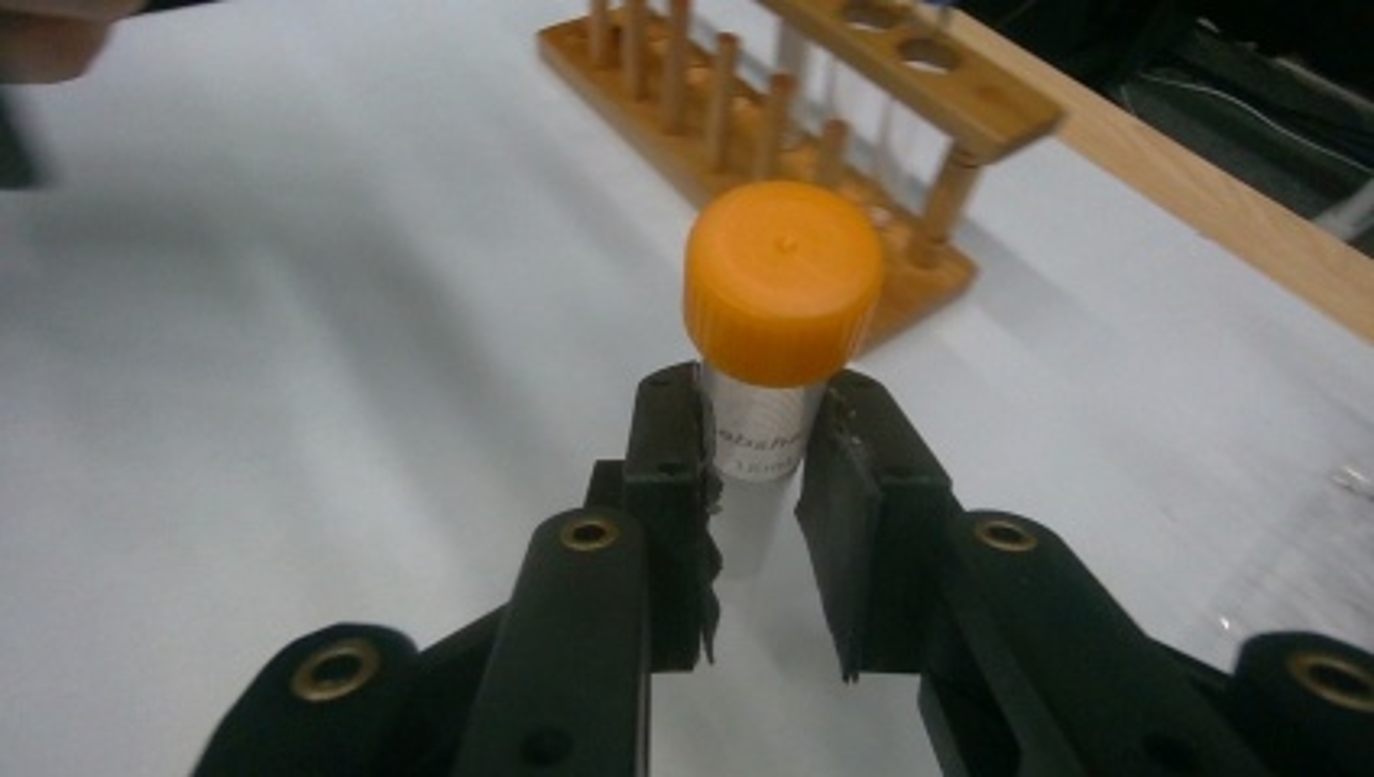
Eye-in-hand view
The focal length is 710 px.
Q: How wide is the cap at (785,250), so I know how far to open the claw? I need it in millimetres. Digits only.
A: 16
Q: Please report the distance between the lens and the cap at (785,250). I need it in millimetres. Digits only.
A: 59
